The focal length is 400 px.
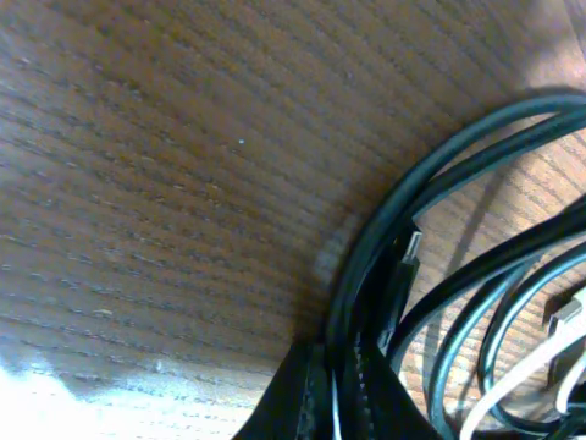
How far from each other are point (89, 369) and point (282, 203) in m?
0.049

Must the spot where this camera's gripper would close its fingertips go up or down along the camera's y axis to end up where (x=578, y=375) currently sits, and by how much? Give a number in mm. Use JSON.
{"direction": "down", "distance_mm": 25}

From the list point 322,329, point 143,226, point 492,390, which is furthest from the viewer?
point 492,390

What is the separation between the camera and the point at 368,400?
62mm

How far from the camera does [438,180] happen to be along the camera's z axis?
0.289 ft

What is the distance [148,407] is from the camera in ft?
0.285

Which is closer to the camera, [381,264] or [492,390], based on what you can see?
[381,264]

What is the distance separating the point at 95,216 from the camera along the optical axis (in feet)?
0.227

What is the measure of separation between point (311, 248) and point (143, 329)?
3.7cm

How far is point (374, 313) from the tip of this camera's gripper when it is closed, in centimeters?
1.6

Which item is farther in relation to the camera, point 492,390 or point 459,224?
point 492,390

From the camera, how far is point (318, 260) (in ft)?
0.288

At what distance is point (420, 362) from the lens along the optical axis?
11.3cm

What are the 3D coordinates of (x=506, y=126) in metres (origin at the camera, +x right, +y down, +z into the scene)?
(0.052, -0.023, 0.091)

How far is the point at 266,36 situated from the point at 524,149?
6.6cm

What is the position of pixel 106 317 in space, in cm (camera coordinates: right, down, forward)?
(-3.4, 1.8, 7.6)

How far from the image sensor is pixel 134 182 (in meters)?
0.069

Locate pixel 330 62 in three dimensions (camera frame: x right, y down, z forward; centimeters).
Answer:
(0.7, -2.9, 7.2)

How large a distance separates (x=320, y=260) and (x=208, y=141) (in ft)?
0.116

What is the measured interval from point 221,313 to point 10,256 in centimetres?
3.7

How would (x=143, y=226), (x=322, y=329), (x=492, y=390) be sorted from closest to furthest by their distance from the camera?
(x=143, y=226)
(x=322, y=329)
(x=492, y=390)

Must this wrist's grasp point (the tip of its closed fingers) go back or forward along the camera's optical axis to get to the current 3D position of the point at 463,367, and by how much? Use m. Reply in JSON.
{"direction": "forward", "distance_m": 0.026}

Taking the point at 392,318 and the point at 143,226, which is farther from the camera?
the point at 392,318

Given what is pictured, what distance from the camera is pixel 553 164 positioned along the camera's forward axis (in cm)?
10.3

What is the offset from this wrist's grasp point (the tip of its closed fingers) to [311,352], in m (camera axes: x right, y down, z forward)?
(-0.004, -0.005, -0.008)

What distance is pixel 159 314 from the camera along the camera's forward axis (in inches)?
3.14
